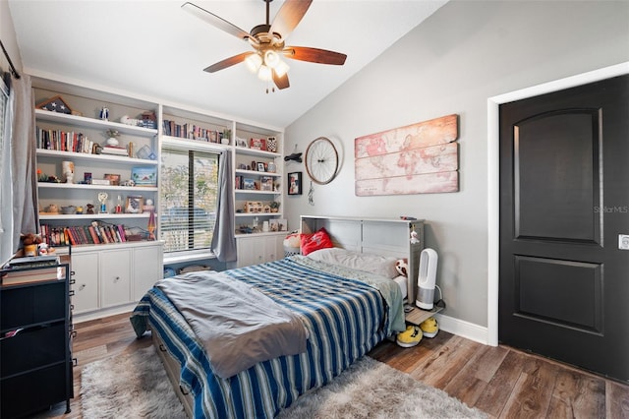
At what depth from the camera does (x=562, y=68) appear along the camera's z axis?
2080 mm

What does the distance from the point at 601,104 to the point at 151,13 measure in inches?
145

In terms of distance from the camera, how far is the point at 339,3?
251 centimetres

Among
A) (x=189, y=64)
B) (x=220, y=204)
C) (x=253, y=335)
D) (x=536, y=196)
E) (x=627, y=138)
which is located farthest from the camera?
(x=220, y=204)

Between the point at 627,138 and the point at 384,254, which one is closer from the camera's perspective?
the point at 627,138

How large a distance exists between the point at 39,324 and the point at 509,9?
13.5ft

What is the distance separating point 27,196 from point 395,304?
3289 mm

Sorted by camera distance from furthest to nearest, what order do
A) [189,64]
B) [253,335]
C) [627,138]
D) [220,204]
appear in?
[220,204]
[189,64]
[627,138]
[253,335]

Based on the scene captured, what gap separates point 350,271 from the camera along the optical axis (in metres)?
2.71

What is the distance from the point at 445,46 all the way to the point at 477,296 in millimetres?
2489

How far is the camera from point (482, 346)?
2.42 metres

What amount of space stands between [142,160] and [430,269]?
3.56m

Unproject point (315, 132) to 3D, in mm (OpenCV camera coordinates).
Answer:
(23, -1197, 4156)

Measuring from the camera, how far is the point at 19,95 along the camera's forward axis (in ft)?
6.65

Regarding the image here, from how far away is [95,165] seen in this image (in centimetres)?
326

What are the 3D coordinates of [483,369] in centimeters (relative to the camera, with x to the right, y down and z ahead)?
(131, 124, 207)

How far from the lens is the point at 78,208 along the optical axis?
122 inches

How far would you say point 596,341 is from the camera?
1996mm

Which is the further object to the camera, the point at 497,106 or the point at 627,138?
the point at 497,106

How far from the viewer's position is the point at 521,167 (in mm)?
2346

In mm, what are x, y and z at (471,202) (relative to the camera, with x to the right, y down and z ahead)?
(1501, -71, 2564)

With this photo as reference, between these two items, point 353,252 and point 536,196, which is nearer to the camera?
point 536,196

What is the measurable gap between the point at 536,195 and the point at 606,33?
3.94 ft
